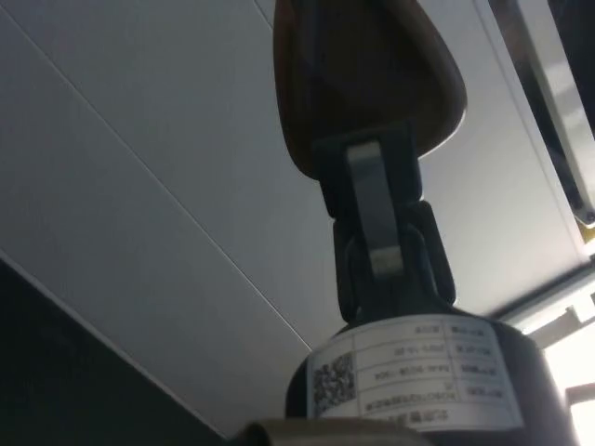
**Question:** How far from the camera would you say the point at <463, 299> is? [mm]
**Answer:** 1661 mm

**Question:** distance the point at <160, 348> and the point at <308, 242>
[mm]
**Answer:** 520 mm

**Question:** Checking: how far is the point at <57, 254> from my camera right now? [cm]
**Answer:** 135.1 cm

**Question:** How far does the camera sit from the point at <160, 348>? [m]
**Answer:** 1.576 m

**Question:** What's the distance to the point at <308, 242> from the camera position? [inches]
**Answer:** 57.2 in

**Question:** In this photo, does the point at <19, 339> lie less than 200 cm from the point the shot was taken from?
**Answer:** Yes

